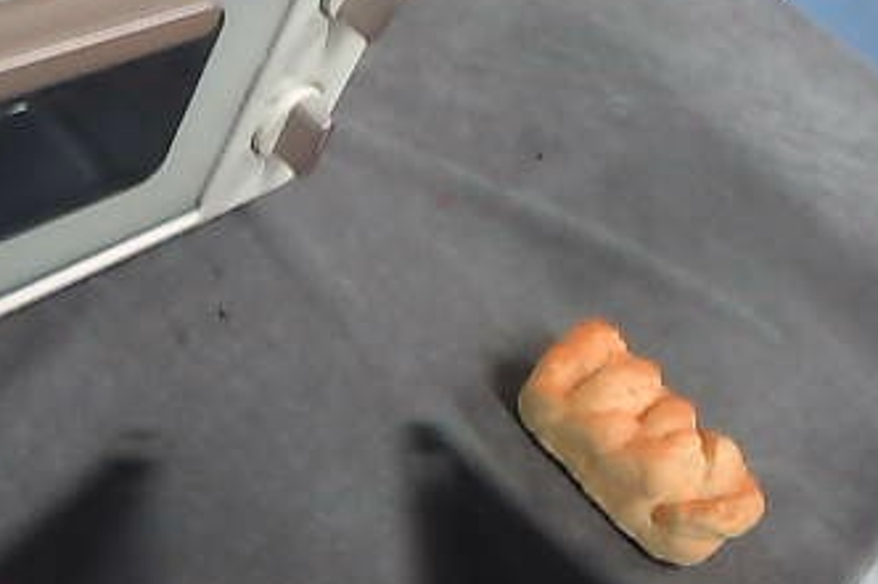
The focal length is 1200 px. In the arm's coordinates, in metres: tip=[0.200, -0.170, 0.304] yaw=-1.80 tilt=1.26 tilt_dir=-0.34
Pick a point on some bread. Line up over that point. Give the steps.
Bread: pixel (641, 442)
Where the gripper would land: below the picture
Offset right in the picture ≈ 0.227 m
Offset up in the picture ≈ 0.234 m
Picture right, in the arm's axes = (cos(yaw), sin(yaw)) = (cos(-1.80), sin(-1.80)) = (-0.227, -0.974)
Picture up, in the arm's axes = (-sin(yaw), cos(yaw)) = (0.974, -0.227)
Move = offset right × picture right + offset up × picture up = 0.227 × (-0.227, -0.974) + 0.234 × (0.974, -0.227) = (0.176, -0.274) m
Target = tip + move = (0.200, -0.170) + (0.176, -0.274) = (0.376, -0.444) m
Length of the move = √(0.176² + (-0.274)²) = 0.326 m
Already lined up (within 0.02 m)? 0.326 ≥ 0.02, so no
